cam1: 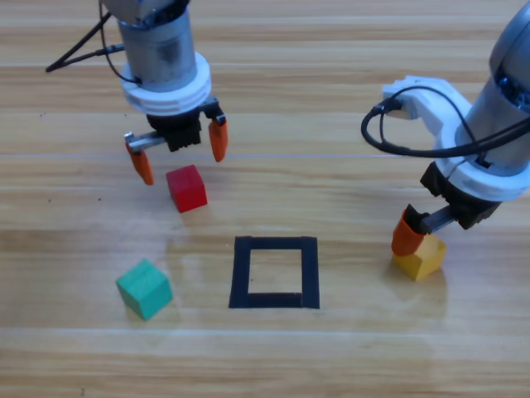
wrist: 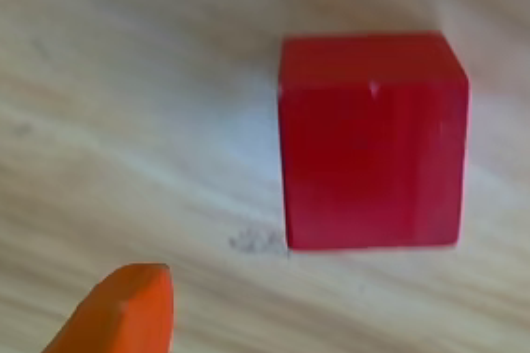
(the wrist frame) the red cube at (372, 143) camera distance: 16 centimetres
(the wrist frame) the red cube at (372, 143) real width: 4 centimetres
